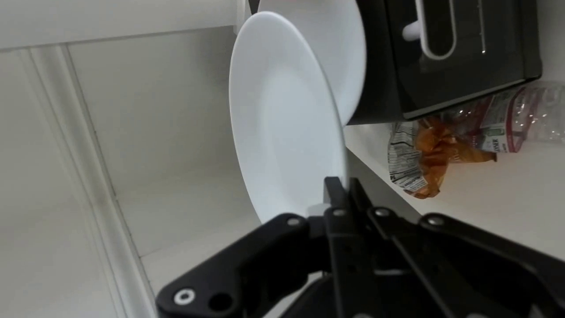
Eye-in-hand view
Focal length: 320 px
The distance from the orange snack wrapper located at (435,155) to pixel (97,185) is 89.0 centimeters.
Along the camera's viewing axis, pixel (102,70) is 74.7 centimeters out.
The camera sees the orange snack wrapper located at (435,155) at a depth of 38.9 centimeters.
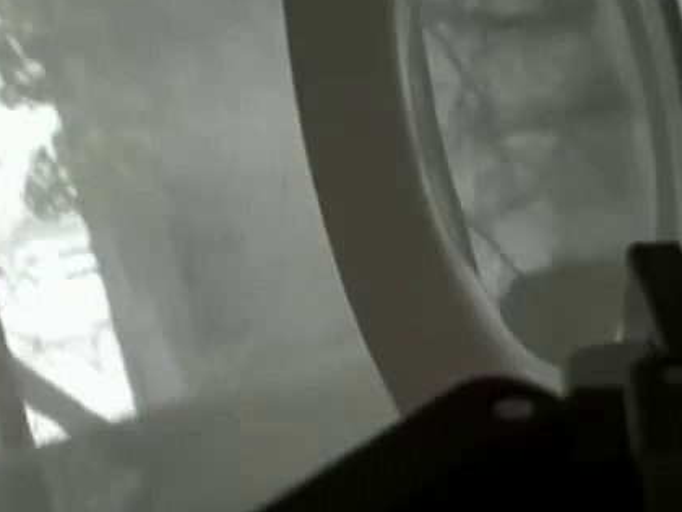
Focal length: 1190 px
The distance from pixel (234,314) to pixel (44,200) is 8.4 centimeters.
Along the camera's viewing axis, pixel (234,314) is 46.8 centimeters out.
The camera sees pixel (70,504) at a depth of 46.9 centimeters.
